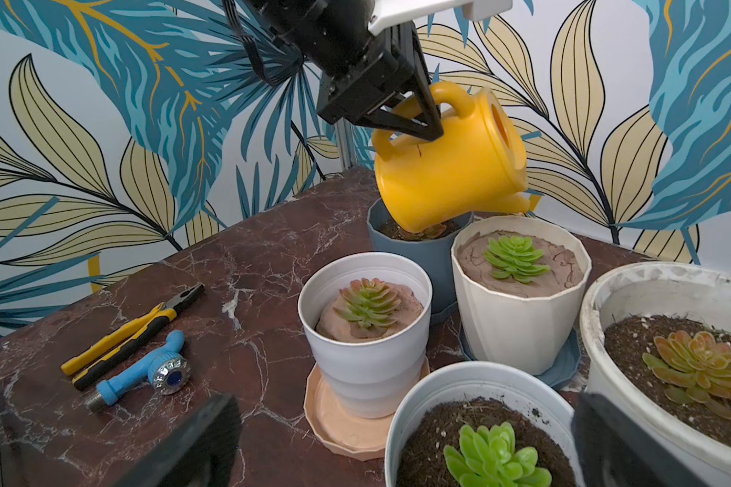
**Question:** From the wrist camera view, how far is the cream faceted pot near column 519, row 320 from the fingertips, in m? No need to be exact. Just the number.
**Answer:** 0.25

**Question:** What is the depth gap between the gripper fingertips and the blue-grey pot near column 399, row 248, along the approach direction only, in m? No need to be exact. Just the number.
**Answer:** 0.28

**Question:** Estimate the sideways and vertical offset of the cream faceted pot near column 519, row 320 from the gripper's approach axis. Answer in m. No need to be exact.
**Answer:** right 0.10; down 0.14

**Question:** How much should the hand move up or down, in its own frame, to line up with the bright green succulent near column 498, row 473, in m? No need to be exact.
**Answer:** down 0.13

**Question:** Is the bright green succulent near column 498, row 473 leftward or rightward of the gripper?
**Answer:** right

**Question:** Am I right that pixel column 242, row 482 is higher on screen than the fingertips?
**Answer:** No

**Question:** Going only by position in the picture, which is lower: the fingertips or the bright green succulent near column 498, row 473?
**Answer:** The bright green succulent near column 498, row 473

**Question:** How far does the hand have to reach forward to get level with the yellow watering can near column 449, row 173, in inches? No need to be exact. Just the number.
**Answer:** 9

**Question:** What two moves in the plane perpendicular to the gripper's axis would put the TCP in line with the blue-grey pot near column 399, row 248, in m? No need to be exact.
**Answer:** left 0.01; down 0.13

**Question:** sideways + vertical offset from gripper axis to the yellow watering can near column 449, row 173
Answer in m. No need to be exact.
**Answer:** right 0.04; down 0.02

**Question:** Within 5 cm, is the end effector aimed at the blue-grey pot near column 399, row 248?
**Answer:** No

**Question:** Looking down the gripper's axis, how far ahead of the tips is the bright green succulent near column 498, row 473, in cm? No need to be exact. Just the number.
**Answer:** 6

